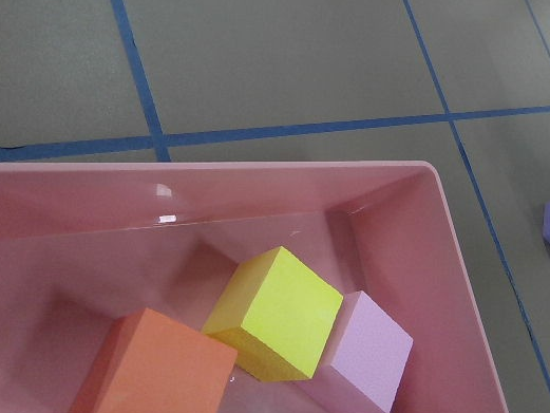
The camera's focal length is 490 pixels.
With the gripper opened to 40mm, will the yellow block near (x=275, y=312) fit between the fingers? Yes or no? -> no
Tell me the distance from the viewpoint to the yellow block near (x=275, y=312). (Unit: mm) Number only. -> 311
